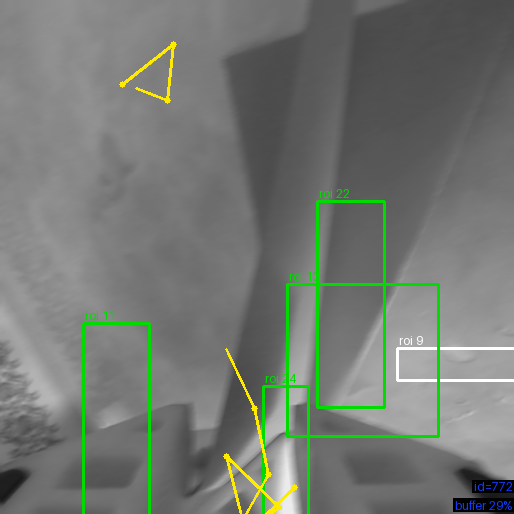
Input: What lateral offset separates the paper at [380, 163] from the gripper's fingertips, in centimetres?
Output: right 3.4
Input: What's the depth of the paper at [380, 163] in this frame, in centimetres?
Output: 10.5
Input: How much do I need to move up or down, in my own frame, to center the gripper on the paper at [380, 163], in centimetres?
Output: up 4.9
